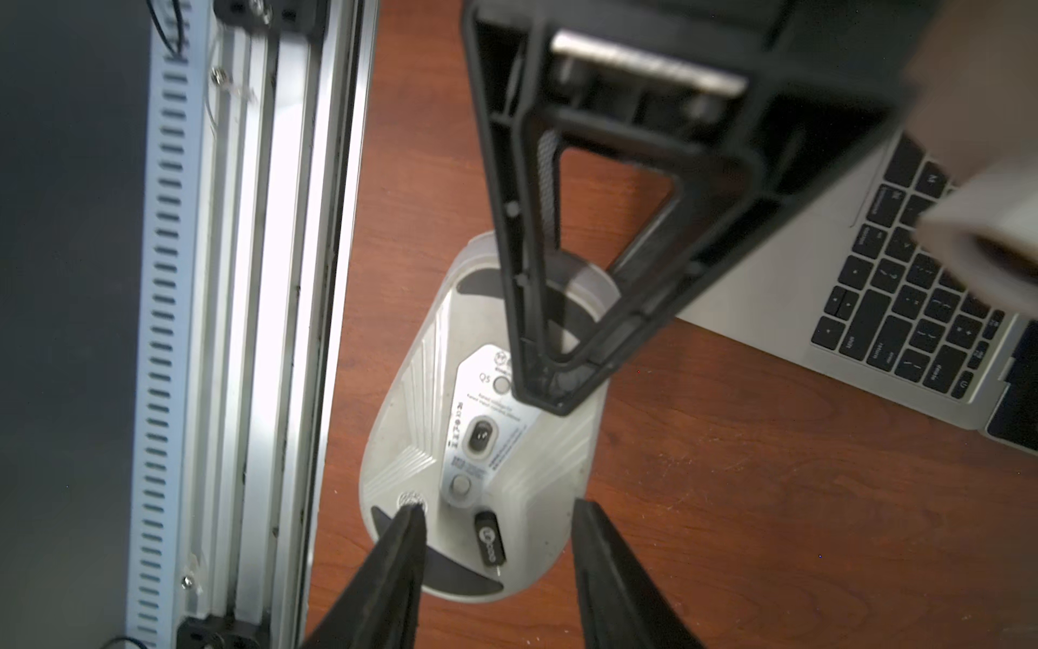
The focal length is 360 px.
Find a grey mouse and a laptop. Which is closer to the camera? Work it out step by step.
Grey mouse: pixel (404, 437), depth ≈ 10.1 cm
Laptop: pixel (786, 314), depth ≈ 23.6 cm
Comparison: 10.1 < 23.6
Closer: grey mouse
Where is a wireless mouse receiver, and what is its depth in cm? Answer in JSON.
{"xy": [490, 543], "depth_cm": 10.0}
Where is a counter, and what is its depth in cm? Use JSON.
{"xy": [757, 505], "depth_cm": 26.1}
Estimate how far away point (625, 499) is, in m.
0.268
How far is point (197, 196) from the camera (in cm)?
25.0
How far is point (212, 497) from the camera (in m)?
0.285
